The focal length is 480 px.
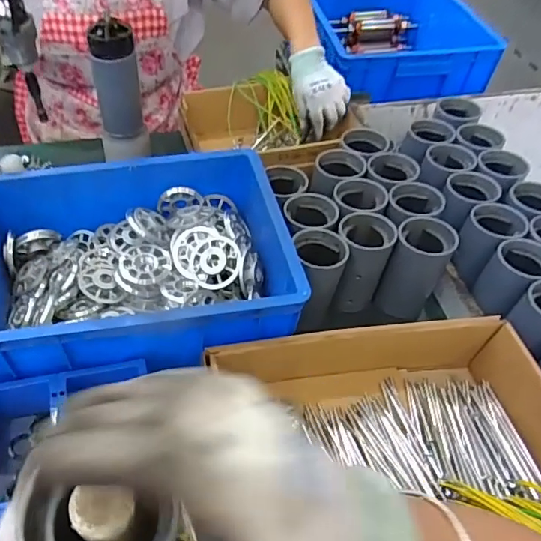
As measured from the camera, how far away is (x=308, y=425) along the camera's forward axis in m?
0.57

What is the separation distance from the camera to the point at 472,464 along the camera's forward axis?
547mm

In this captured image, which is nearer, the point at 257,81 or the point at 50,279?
the point at 50,279

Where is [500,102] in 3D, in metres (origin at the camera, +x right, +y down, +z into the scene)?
(0.450, -0.322, 1.135)

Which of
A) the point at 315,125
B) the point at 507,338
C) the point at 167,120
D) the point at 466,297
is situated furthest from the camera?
the point at 167,120

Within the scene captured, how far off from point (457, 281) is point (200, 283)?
35.9 centimetres

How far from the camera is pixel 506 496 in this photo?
50.8cm

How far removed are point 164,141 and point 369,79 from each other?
0.45m

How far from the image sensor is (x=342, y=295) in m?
0.70

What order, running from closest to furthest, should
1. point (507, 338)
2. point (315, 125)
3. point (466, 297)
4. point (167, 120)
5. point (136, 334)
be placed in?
point (136, 334), point (507, 338), point (466, 297), point (315, 125), point (167, 120)

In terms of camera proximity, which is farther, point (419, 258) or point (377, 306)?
point (377, 306)

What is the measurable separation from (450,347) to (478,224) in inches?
7.45

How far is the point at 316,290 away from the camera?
2.186 feet

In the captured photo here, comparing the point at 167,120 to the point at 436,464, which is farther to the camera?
the point at 167,120

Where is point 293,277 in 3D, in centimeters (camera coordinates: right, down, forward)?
(2.4, 1.2, 57.2)

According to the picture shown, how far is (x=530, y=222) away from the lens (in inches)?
28.98

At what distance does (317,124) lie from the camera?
0.95 metres

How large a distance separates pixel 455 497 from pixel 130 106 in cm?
76.3

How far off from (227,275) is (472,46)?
790mm

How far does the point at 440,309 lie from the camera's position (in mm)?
751

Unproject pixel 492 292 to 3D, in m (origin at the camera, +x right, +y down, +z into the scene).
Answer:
(0.288, 0.037, 0.695)

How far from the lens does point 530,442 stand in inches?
22.31

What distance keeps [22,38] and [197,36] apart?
0.56m
